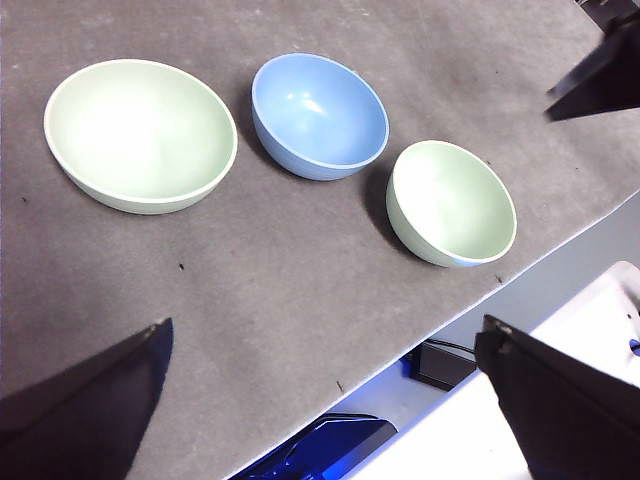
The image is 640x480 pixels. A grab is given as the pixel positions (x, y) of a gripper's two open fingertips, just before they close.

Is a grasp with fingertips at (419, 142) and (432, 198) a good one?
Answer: Yes

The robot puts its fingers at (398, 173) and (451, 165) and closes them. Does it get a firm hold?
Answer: No

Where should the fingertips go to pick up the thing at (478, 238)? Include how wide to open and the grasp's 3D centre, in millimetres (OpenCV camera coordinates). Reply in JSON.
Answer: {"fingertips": [[396, 265], [437, 237]], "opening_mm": 64, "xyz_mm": [86, 10, 433]}

